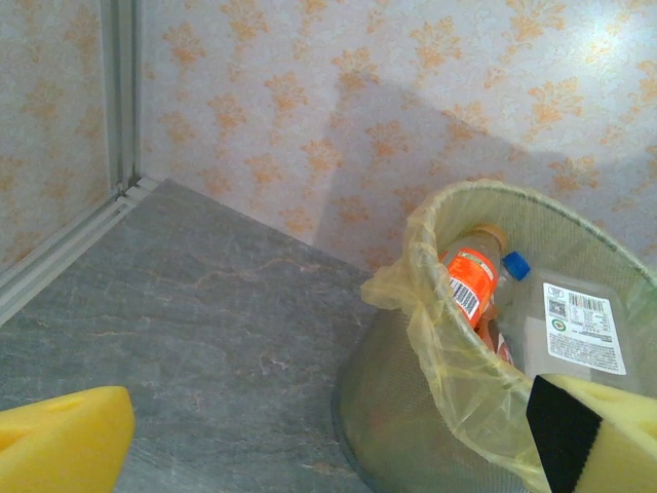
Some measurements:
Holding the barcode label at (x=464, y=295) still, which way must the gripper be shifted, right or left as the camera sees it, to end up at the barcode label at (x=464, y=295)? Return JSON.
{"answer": "right"}
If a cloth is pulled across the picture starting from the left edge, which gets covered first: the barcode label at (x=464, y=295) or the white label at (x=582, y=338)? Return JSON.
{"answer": "the barcode label"}
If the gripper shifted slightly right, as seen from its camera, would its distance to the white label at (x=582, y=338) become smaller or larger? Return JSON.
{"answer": "smaller"}
